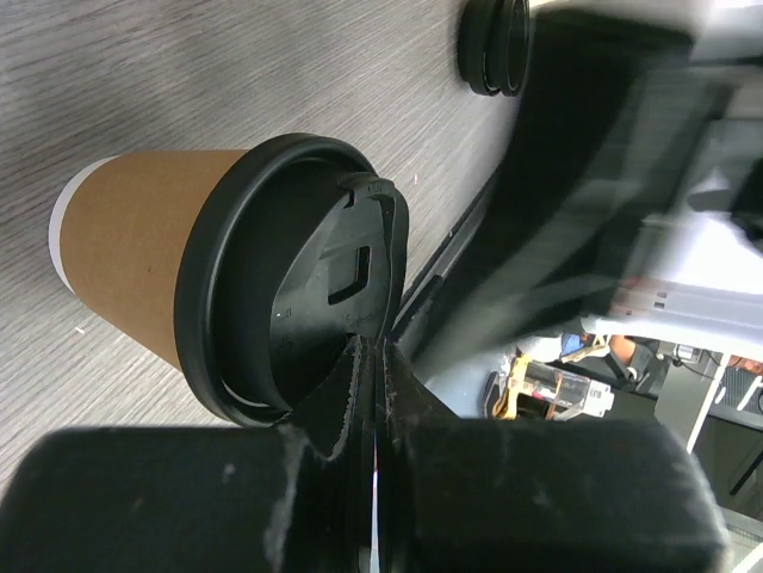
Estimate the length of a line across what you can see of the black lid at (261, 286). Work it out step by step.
Physical size ≈ 7.4 cm
Edge pixels: (177, 353), (391, 184)
Apparent size = sqrt((391 - 177)^2 + (353 - 184)^2) = 273 px
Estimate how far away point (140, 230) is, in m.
0.126
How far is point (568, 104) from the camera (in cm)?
13.5
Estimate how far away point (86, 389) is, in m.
0.182
